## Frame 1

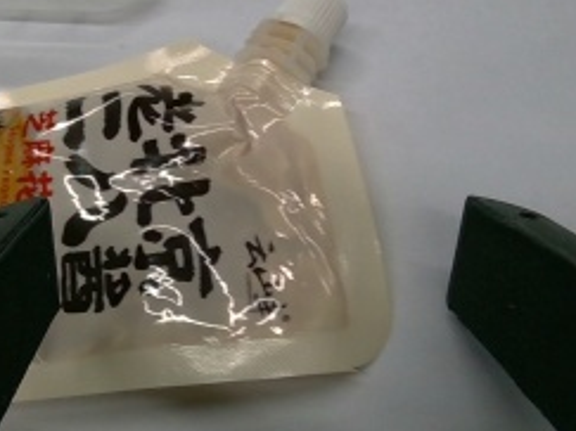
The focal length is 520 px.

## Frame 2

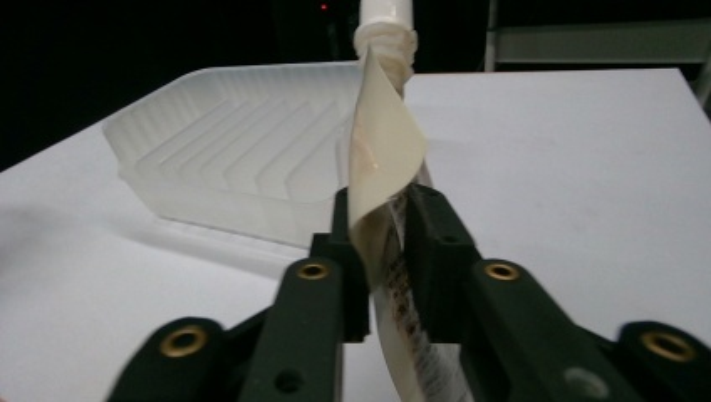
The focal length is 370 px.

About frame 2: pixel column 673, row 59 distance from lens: 56.8 in.
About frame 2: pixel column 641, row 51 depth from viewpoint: 57.6 in.
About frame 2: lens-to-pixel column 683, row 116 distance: 12.8 in.
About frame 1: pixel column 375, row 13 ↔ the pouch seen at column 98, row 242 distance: 4.1 in.
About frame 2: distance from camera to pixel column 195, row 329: 2.4 in.
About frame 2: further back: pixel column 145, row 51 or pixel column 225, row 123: Pixel column 145, row 51.
